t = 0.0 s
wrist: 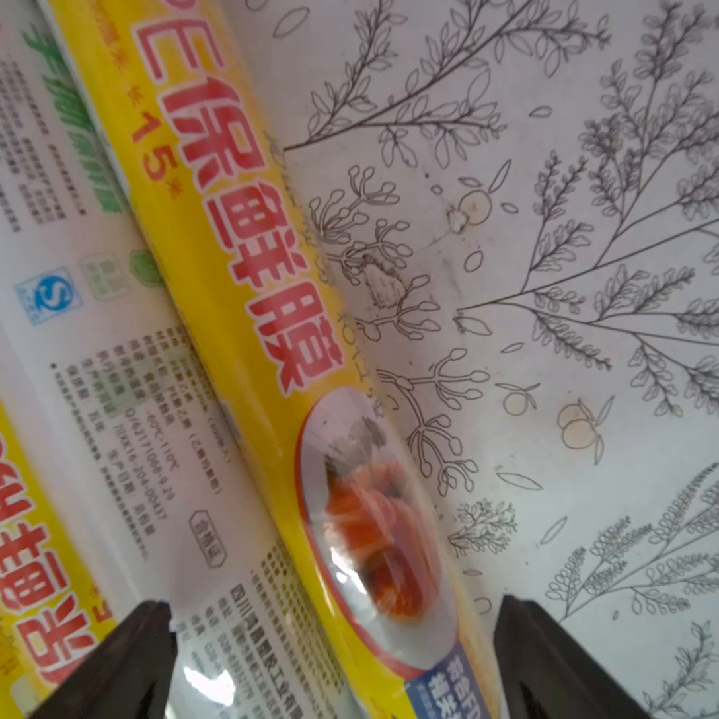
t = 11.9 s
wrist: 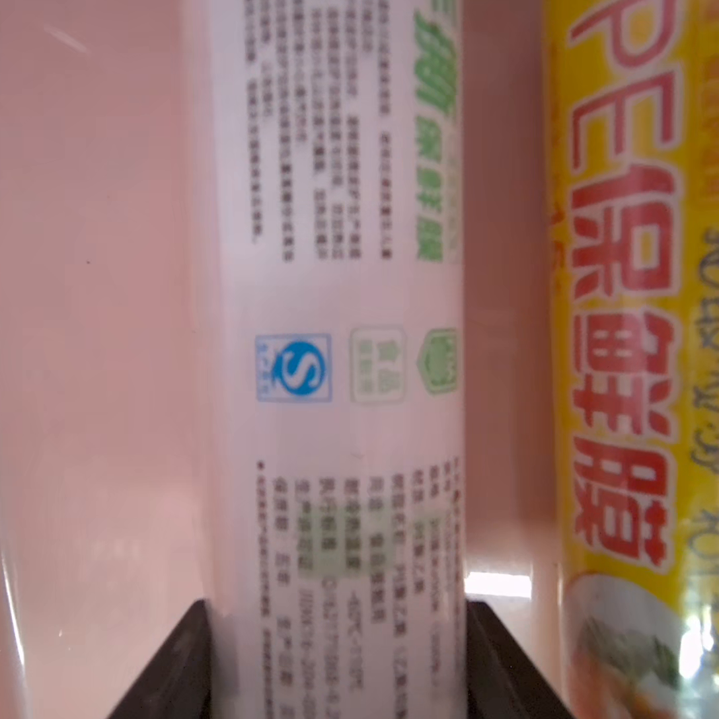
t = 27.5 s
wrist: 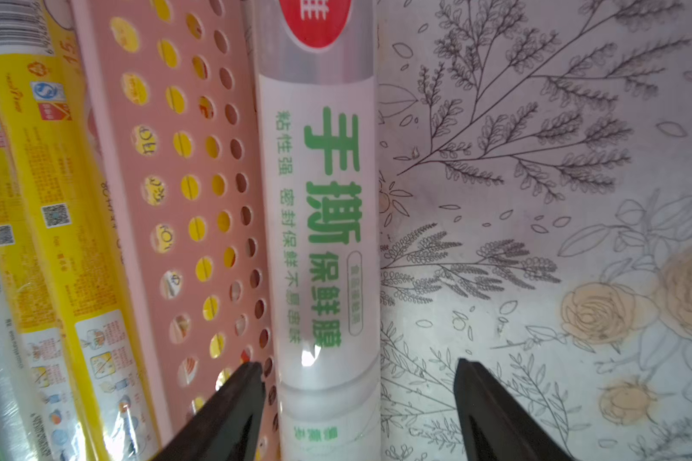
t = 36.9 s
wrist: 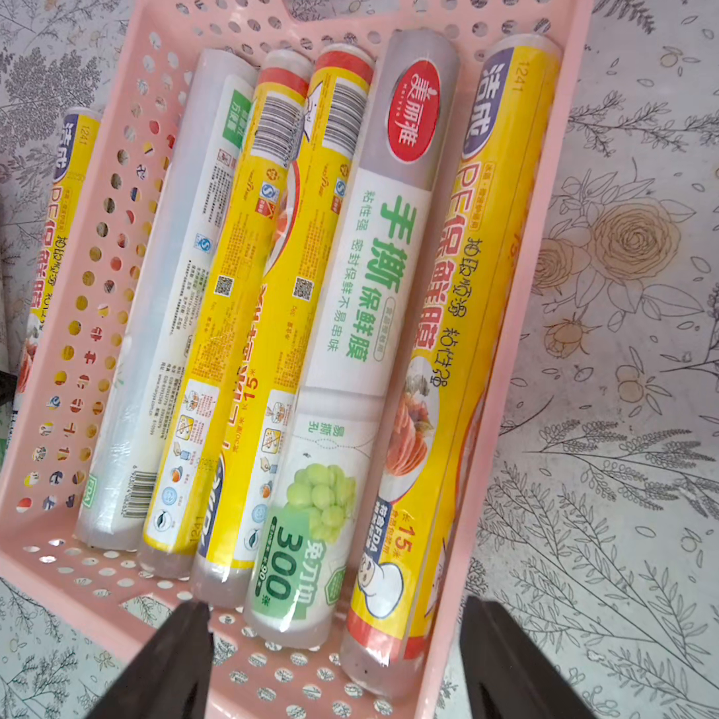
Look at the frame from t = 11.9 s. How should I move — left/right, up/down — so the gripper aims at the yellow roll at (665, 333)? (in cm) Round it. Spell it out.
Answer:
right six centimetres, up six centimetres
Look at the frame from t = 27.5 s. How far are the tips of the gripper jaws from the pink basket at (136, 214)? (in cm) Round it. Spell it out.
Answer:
nine centimetres
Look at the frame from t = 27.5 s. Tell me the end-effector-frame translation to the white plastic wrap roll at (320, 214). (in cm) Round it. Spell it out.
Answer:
left one centimetre, up four centimetres, forward three centimetres
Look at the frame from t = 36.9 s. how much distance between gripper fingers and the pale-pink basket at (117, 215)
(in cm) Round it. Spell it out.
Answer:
twenty-eight centimetres
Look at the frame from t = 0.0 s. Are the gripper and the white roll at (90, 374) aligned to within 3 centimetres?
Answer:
no
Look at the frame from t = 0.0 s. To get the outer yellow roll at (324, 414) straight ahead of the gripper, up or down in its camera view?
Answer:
up
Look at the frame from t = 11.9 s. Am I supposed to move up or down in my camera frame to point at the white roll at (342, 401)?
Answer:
up
